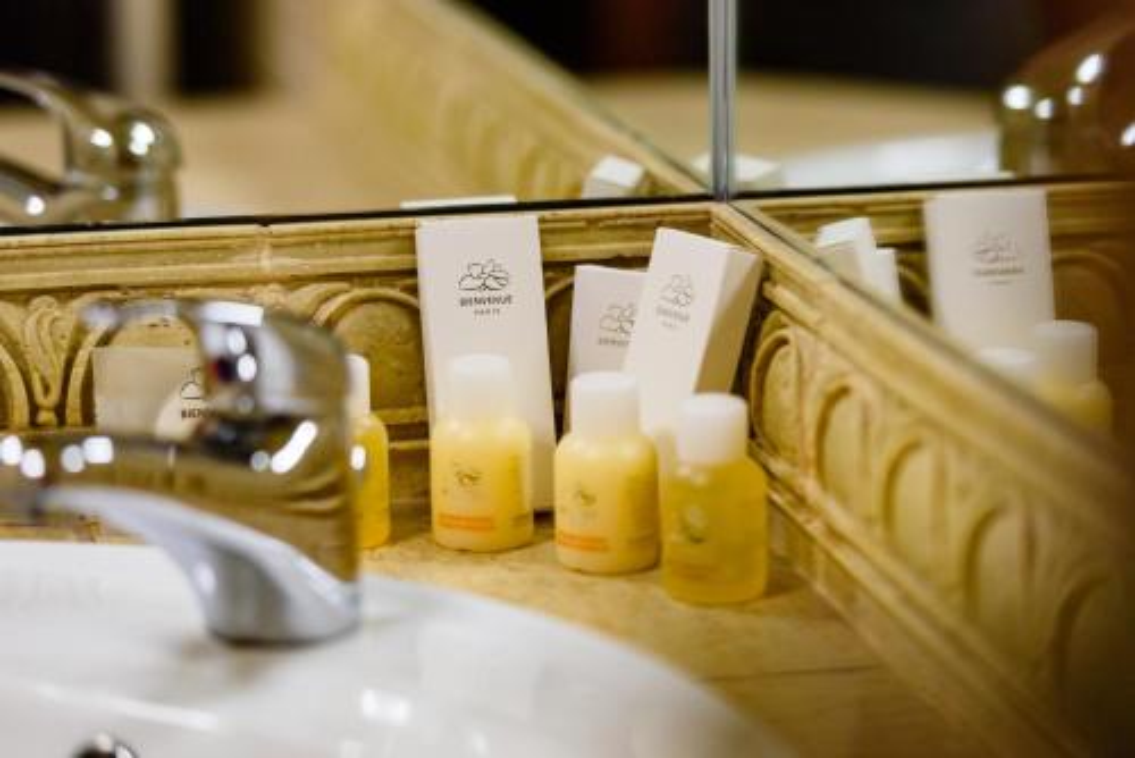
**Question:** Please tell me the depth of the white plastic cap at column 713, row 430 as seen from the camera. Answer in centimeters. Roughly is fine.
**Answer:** 89 centimeters.

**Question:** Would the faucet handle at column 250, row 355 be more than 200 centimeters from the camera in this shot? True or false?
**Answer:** False.

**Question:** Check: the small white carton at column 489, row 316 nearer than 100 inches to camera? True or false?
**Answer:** True.

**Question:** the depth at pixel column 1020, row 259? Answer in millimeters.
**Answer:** 925 millimeters.

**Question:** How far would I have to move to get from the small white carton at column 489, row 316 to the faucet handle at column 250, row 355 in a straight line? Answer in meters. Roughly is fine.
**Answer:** 0.14 meters.

